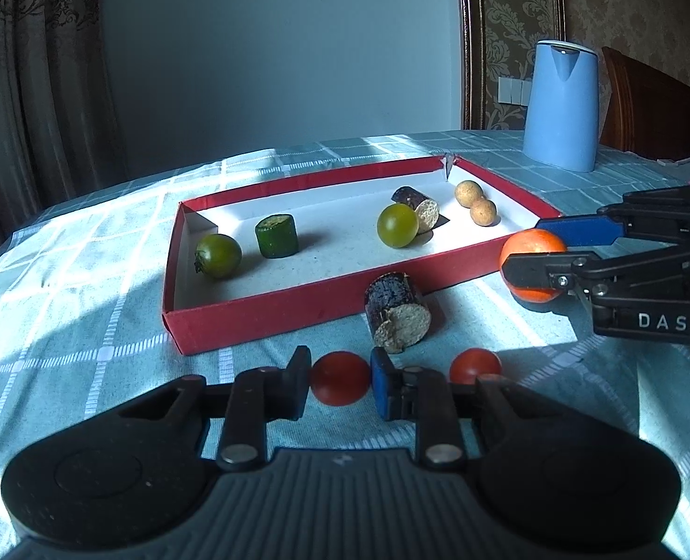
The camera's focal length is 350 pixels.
Looking at the red cherry tomato at 339,377 and the red tray at 304,307, what sits nearer the lens is the red cherry tomato.
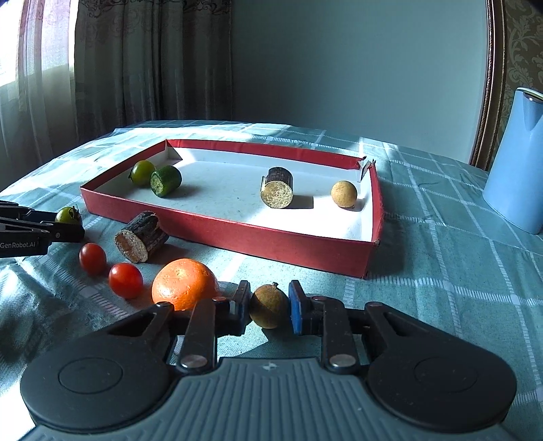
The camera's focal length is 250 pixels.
Looking at the orange at 185,283 and pixel 148,365, what sits nearer the lens is pixel 148,365.
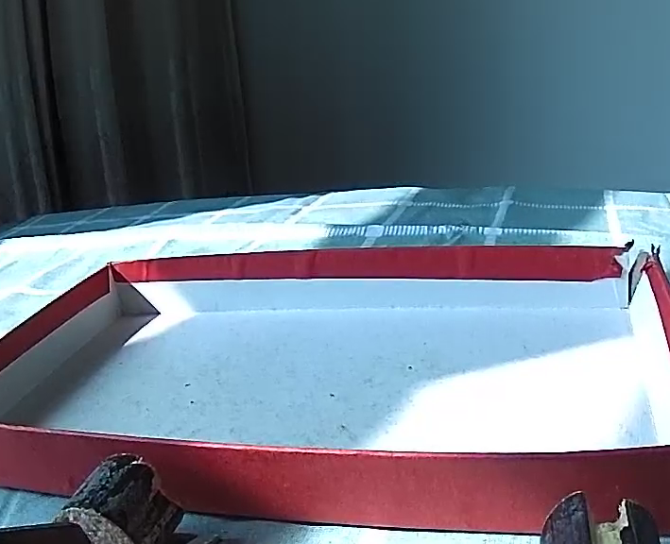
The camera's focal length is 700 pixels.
Looking at the red tray at 319,484 and pixel 274,172, what sits nearer the lens is the red tray at 319,484.
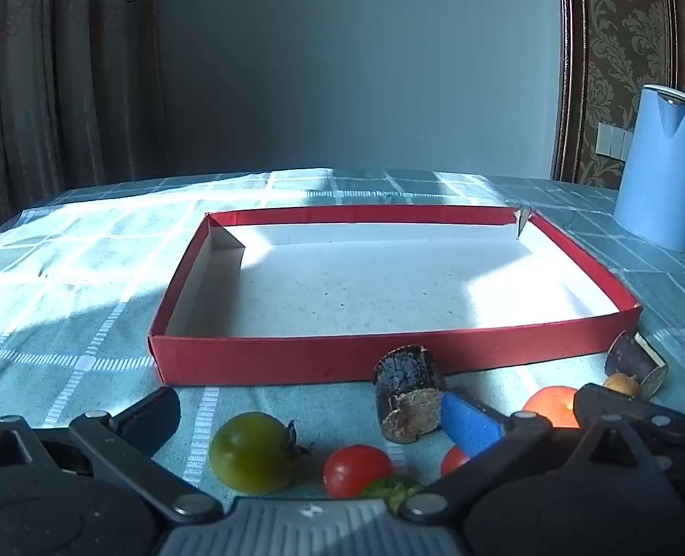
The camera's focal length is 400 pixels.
Looking at the shallow red box at 269,359 and the red tomato at 357,471, what sits nearer the lens is the red tomato.
